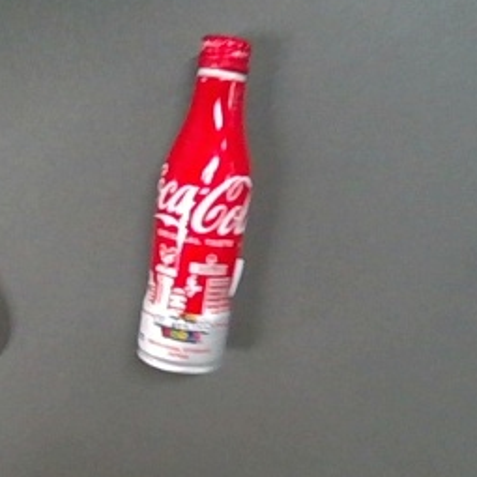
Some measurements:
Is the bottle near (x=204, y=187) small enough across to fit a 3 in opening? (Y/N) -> Y
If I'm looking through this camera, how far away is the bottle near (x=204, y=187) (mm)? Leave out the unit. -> 379
